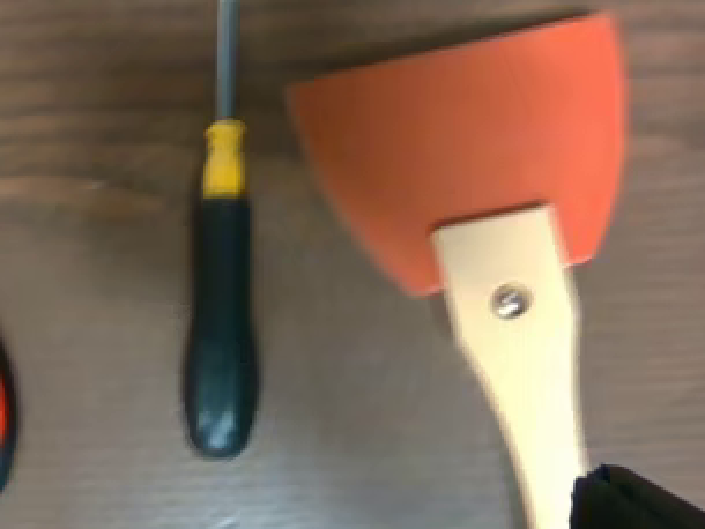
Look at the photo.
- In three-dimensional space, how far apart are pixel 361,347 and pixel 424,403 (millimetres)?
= 25
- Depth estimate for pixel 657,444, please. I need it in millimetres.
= 242
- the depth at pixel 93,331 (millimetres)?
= 232
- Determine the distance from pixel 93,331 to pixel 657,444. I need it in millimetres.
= 173
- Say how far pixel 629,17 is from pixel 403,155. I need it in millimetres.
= 88
